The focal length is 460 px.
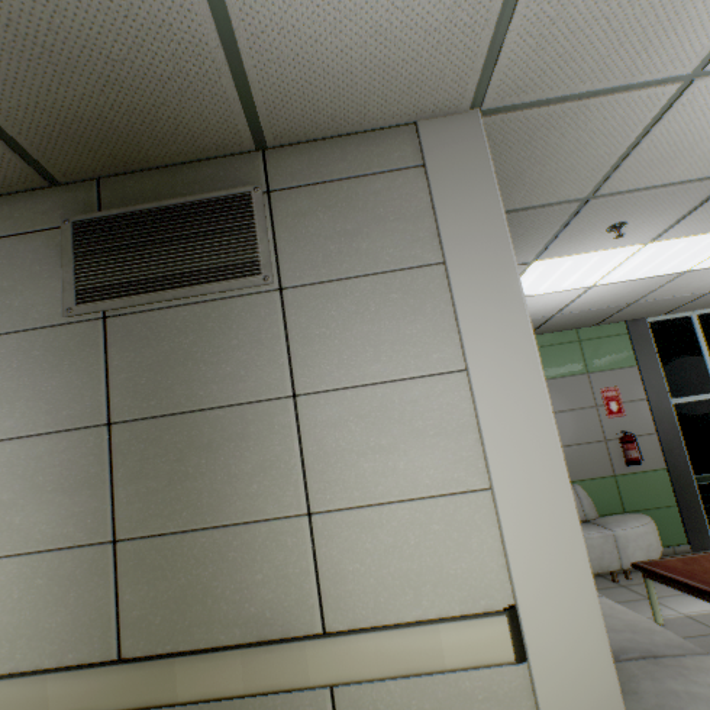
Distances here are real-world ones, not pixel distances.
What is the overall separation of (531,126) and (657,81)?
0.55m

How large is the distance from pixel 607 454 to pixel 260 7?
7.03 meters

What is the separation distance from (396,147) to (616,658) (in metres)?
2.83

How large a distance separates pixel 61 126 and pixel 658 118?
2.86m

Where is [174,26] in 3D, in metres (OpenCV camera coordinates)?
(-0.61, -1.09, 1.55)

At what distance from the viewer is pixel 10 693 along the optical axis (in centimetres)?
164

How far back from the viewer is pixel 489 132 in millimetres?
2391

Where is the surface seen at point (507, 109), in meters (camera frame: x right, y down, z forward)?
(0.71, -1.15, 2.27)

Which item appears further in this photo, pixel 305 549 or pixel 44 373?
pixel 44 373

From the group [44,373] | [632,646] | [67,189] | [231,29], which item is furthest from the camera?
[632,646]

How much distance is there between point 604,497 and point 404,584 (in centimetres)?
600

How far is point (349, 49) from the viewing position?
5.82ft

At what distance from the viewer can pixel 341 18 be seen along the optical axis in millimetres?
1645

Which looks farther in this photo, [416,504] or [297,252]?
[297,252]

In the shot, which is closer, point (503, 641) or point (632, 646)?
point (503, 641)

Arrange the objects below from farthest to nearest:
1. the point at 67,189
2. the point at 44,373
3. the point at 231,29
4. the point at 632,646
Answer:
the point at 632,646, the point at 67,189, the point at 44,373, the point at 231,29

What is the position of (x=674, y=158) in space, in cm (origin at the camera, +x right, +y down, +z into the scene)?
(189, -116, 295)

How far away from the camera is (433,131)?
220 cm

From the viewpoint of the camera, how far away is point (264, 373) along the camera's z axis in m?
1.98

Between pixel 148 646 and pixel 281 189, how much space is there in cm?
203

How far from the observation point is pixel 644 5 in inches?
72.6

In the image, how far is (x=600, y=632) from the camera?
5.65ft

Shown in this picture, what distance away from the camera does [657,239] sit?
13.8 feet
